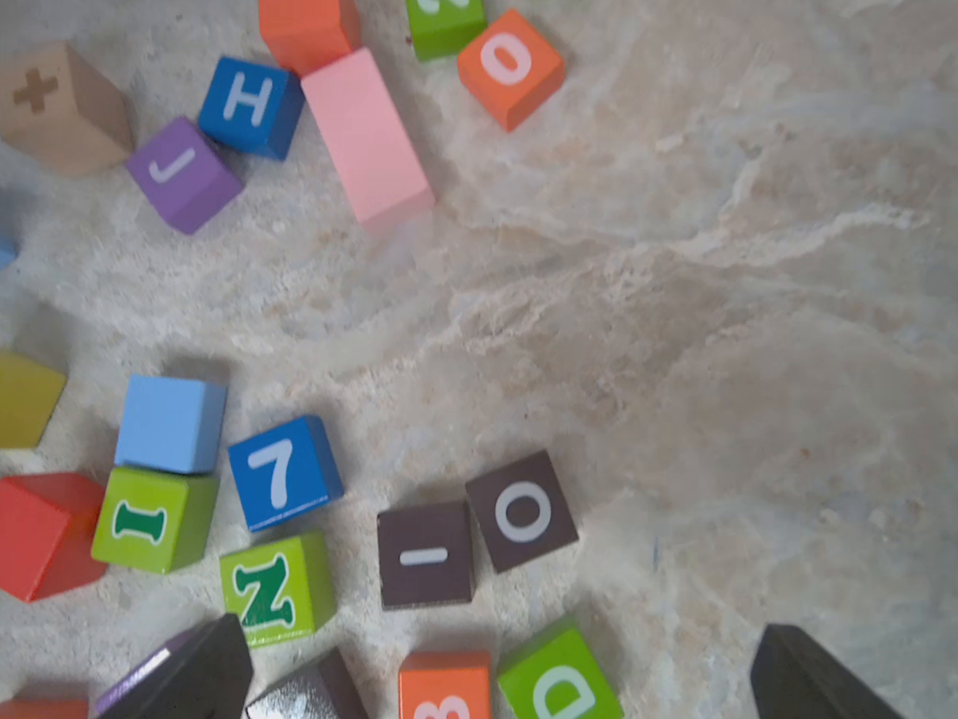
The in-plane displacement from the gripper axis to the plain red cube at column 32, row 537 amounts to 15.3 cm left and 4.2 cm down.
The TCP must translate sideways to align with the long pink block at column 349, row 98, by 6.0 cm left.
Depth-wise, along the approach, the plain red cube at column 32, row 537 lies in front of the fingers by 6.5 cm.
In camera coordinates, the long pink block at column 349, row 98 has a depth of 20.6 cm.
